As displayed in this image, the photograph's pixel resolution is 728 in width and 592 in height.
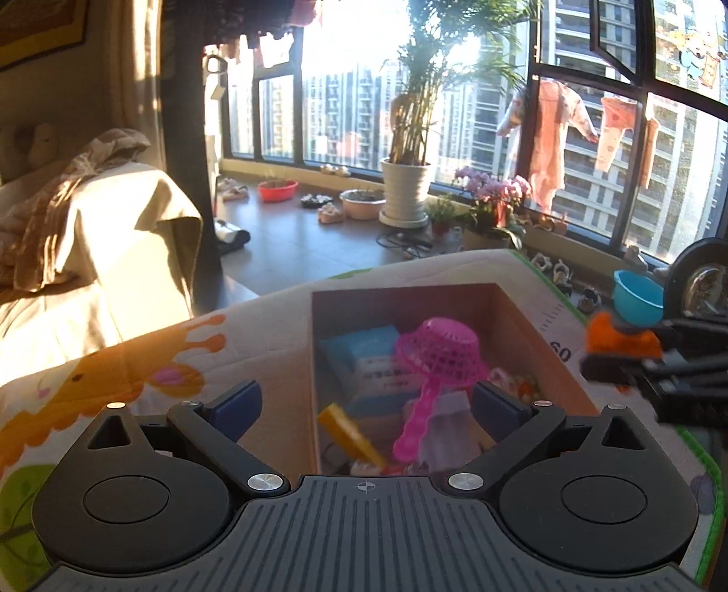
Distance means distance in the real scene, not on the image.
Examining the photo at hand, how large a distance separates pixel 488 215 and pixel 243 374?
1.607 metres

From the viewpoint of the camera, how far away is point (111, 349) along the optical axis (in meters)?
0.328

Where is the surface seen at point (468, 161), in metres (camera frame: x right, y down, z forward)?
(0.676, -0.897, 2.006)

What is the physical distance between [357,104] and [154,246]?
2.389 metres

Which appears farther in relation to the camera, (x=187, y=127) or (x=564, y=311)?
(x=187, y=127)

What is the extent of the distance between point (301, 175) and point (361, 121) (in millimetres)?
712

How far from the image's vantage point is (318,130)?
281.7cm

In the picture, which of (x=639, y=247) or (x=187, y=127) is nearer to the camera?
(x=187, y=127)

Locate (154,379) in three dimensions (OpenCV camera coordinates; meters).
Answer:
(-0.210, 0.080, 0.289)

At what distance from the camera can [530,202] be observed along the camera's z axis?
73.64 inches

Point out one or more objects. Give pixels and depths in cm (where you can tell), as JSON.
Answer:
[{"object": "blue bowl", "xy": [636, 297], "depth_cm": 117.9}, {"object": "open cardboard box", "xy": [400, 290], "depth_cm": 32.3}, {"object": "orange cup", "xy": [623, 338]}, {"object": "blue-and-white packet", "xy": [364, 346], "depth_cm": 27.9}, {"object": "mat", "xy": [149, 379], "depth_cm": 28.8}, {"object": "pink mesh strainer", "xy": [437, 355]}]

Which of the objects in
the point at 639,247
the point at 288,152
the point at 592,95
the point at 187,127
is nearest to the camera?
the point at 187,127

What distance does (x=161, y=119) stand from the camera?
2.770 ft

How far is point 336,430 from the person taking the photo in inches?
8.91

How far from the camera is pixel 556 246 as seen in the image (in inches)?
67.14

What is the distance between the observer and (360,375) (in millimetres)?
254

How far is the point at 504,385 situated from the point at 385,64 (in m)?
2.611

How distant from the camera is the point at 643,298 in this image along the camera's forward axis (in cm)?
127.1
